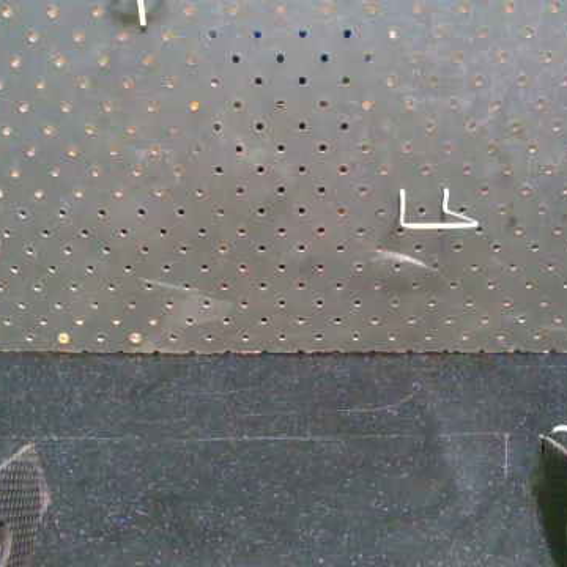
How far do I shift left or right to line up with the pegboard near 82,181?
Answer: left 13.9 cm
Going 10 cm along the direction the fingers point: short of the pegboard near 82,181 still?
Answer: yes
